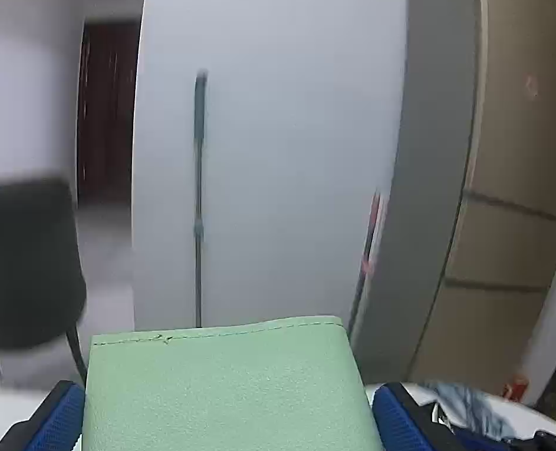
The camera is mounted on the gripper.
<question>Depth reading at the spot at pixel [450, 192]?
A. 0.234 m B. 0.474 m C. 0.962 m</question>
<answer>C</answer>
<question>Depth reading at the spot at pixel [415, 40]?
A. 0.535 m B. 1.133 m C. 0.253 m</question>
<answer>B</answer>
<question>Depth reading at the spot at pixel [351, 112]?
A. 1.262 m B. 0.781 m C. 0.483 m D. 2.041 m</question>
<answer>A</answer>
<question>Depth reading at the spot at pixel [348, 387]?
A. 0.035 m B. 0.205 m C. 0.113 m D. 0.063 m</question>
<answer>C</answer>
